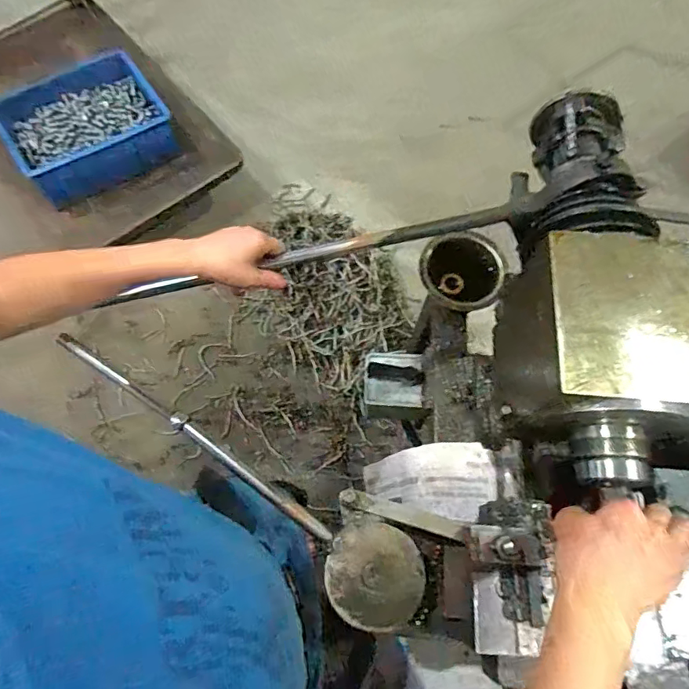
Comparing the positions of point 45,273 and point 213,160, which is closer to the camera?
point 45,273

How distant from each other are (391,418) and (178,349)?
0.674m

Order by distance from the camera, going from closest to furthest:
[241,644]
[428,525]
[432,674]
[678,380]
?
1. [241,644]
2. [678,380]
3. [428,525]
4. [432,674]

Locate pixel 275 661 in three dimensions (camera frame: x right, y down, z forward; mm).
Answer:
(-49, 226, 356)

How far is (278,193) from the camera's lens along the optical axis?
174.5cm

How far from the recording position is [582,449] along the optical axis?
0.501m

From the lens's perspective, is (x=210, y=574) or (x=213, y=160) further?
(x=213, y=160)

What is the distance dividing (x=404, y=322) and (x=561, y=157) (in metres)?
0.892

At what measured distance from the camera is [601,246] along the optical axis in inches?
19.97

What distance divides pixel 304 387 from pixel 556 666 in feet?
3.900

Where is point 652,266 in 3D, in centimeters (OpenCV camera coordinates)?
(30.4, -7.7, 49.7)

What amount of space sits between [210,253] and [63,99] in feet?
4.048

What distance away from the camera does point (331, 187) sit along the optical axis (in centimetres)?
177.4

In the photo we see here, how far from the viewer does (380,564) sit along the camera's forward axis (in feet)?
1.683

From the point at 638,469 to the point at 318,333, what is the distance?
43.28 inches

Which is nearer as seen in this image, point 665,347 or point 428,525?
point 665,347

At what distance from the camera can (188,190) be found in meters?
1.527

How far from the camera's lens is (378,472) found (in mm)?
845

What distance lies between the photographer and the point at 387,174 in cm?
219.4

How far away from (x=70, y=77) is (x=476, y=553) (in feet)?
5.412

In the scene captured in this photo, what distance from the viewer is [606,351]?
0.466 meters

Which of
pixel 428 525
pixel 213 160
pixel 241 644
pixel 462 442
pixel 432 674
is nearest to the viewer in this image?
pixel 241 644

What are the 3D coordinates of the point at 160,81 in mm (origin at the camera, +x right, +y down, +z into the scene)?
(-550, -785, 1528)
